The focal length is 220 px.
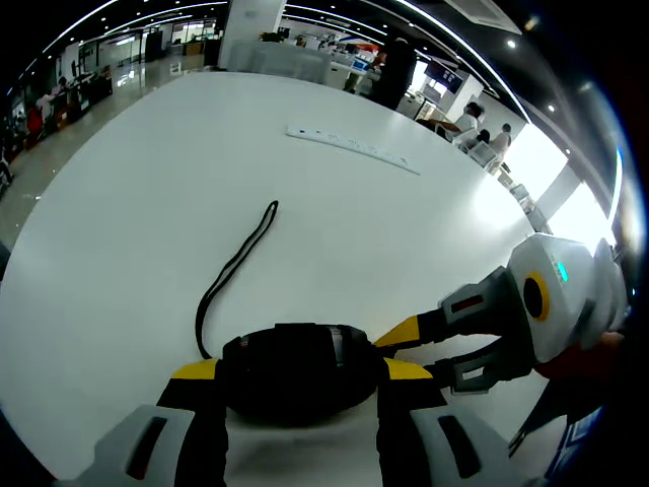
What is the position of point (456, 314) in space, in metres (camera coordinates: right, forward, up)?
(0.112, 0.135, -0.044)

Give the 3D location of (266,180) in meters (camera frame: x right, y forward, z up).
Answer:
(-0.058, 0.255, 0.097)

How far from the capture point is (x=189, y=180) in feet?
0.74

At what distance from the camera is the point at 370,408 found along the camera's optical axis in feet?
0.48

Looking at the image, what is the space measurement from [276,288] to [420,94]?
4368mm

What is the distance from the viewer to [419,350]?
0.615 ft

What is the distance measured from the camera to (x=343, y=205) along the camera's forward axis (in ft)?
0.87

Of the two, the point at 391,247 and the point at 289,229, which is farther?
the point at 391,247

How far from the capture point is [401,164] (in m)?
0.38

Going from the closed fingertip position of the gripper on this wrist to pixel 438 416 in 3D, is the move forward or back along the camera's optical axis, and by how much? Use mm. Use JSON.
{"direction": "back", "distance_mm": 65}

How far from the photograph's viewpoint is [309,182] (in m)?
0.27

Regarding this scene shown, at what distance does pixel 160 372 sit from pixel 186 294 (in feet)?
0.24

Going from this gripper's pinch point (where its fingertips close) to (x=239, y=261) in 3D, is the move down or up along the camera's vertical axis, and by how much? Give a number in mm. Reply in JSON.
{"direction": "up", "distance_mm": 55}

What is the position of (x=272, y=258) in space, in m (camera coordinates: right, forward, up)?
(-0.038, 0.201, -0.001)

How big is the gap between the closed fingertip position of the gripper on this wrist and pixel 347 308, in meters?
0.08

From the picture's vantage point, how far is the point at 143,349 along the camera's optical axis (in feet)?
0.41

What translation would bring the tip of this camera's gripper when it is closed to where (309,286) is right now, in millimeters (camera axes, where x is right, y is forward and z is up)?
(-6, 81, 31)

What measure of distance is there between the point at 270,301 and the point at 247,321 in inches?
1.02

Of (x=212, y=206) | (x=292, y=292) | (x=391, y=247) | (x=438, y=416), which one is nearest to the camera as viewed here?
(x=438, y=416)

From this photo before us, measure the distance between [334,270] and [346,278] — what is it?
0.048 feet

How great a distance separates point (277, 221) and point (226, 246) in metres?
0.06

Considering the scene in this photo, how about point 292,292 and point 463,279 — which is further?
point 463,279

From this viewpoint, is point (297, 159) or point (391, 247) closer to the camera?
point (391, 247)

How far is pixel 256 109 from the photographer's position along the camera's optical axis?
37.1cm

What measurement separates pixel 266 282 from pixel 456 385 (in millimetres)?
180

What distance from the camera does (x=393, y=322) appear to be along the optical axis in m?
0.20

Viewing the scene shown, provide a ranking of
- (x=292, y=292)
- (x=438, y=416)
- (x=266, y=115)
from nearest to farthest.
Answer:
1. (x=438, y=416)
2. (x=292, y=292)
3. (x=266, y=115)
